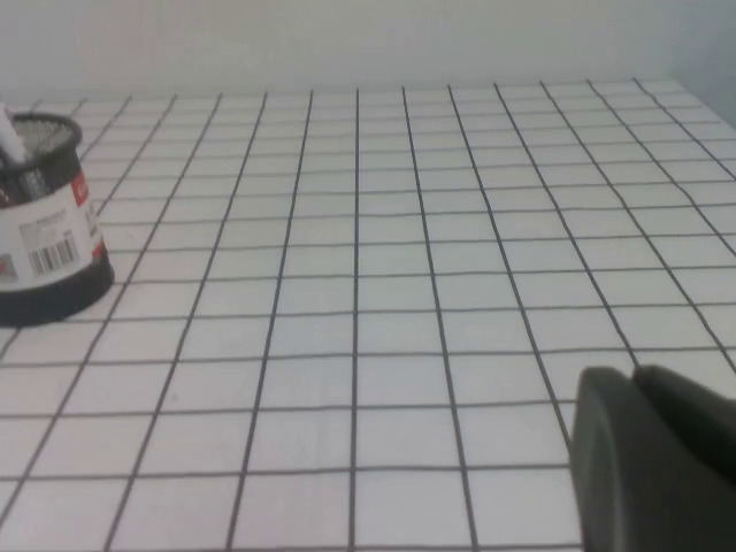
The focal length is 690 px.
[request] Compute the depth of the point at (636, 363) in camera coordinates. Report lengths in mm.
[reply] From the lens, the point at (636, 363) is about 359 mm away.
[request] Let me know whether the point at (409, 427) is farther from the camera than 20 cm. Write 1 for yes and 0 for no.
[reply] 1
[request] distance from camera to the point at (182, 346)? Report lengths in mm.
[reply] The point at (182, 346) has a depth from the camera of 383 mm.
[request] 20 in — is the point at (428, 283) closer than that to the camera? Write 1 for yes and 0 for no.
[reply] 1
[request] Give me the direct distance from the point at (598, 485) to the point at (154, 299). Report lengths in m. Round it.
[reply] Straight-line distance, the point at (598, 485) to the point at (154, 299): 0.36 m.
